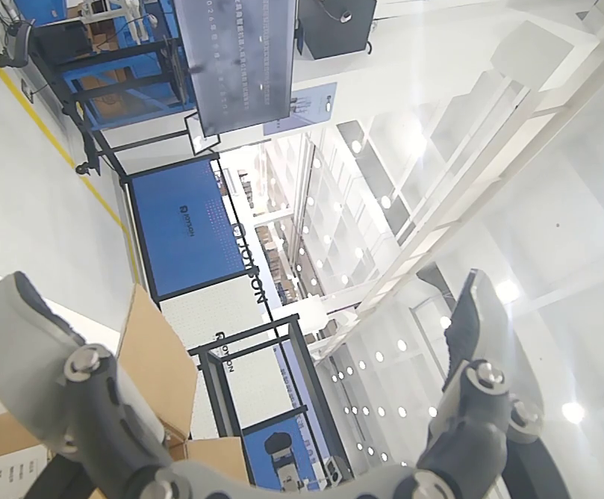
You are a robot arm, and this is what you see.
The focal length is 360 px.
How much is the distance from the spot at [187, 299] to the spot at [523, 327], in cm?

426.7cm

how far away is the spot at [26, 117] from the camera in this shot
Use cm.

204.3cm

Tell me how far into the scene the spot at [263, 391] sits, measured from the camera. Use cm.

314.2cm

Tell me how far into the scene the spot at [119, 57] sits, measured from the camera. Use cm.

245.3cm

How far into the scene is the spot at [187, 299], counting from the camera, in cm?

337.4cm

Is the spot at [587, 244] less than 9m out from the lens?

yes

